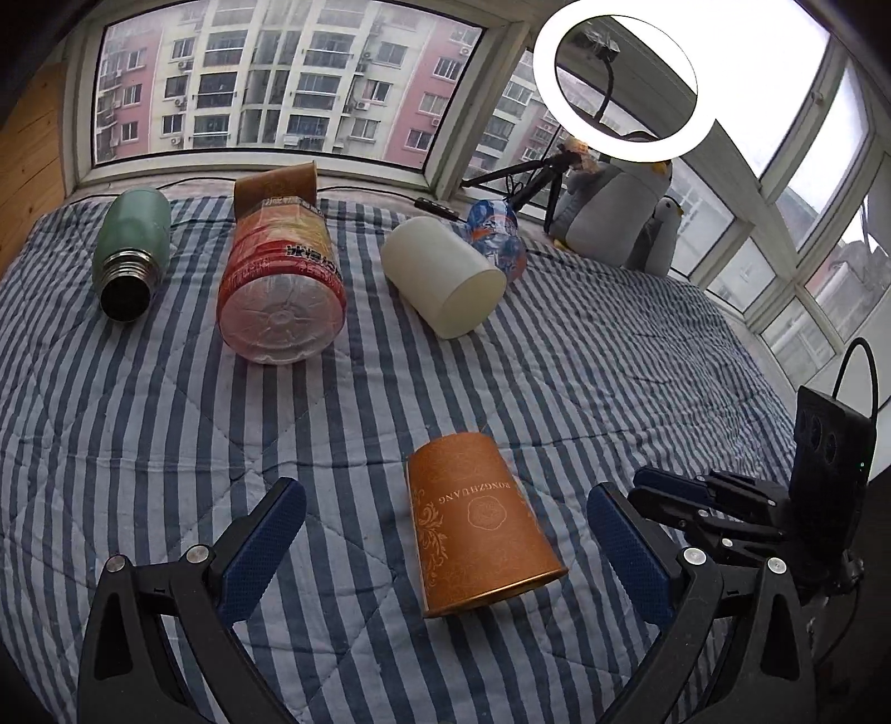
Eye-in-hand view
### Considering only the cream cylinder at (444, 277) and the orange paper cup, is the cream cylinder at (444, 277) in the background or the foreground? Answer in JSON.
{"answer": "the background"}

### Applying a synthetic depth-of-field filter focused right near the lens, which would lose less detail, the cream cylinder at (444, 277) or the orange paper cup? Answer in JSON.
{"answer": "the orange paper cup"}

### If you crop this photo from the top edge downward, is the cream cylinder at (444, 277) the last of the two to be cut away, compared with the orange paper cup? Answer in JSON.
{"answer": "no"}

